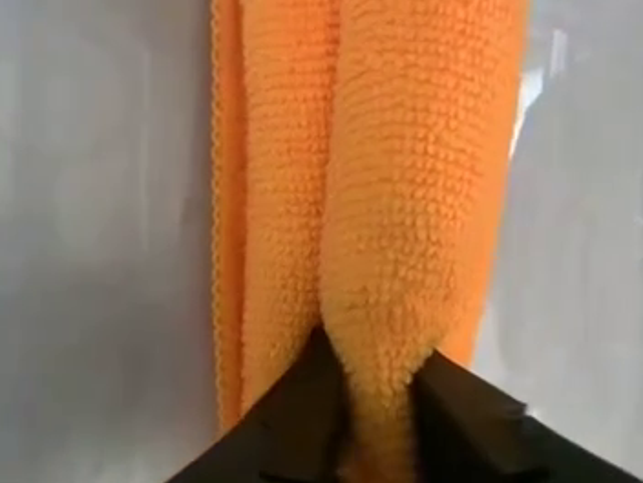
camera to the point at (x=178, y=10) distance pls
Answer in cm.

9.6 centimetres

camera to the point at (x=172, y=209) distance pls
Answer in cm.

9.9 centimetres

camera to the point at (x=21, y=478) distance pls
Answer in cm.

8.7 centimetres

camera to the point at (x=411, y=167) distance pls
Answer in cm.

8.9 centimetres

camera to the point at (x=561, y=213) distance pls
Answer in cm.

17.2 centimetres

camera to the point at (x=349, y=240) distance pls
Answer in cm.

9.1 centimetres

